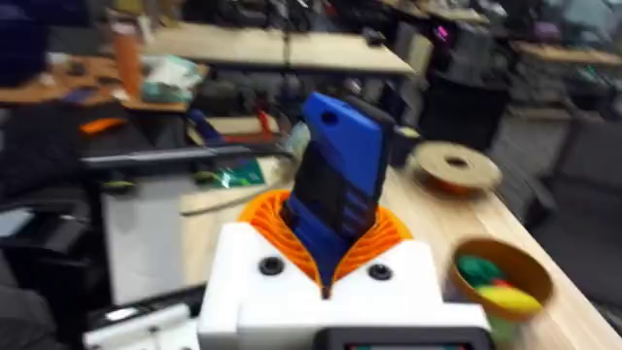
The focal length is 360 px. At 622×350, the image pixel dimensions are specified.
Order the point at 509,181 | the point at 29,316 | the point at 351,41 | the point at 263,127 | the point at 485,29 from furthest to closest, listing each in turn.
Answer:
the point at 485,29, the point at 351,41, the point at 509,181, the point at 263,127, the point at 29,316

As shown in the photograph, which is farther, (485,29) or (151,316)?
(485,29)

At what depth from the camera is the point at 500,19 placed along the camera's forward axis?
3857 mm

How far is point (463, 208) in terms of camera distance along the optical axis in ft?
2.572

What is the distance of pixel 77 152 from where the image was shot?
0.795 metres

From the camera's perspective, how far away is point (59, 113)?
0.969 metres

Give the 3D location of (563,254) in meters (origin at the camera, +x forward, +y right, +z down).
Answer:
(1.304, 0.912, 0.310)

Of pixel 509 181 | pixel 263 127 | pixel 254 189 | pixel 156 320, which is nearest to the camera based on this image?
pixel 156 320

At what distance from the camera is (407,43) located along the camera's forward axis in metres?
5.002

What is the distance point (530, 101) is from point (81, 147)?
444.0 cm

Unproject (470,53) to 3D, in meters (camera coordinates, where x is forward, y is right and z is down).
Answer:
(3.712, 1.628, -1.213)

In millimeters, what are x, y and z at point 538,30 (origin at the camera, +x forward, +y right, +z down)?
(3969, 2503, -1559)

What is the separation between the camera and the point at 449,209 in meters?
0.775

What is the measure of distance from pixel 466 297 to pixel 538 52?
13.470 ft

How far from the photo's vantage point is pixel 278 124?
1.294 m

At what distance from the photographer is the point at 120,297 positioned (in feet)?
0.921

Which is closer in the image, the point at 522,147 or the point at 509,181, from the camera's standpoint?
the point at 509,181

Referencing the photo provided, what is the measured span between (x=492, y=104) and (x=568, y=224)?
0.663 meters

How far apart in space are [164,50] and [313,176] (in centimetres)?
242.8

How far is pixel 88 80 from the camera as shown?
157.4 cm

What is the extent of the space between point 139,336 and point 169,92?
1366 millimetres

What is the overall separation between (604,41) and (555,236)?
3.787 meters

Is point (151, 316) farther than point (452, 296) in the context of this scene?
No
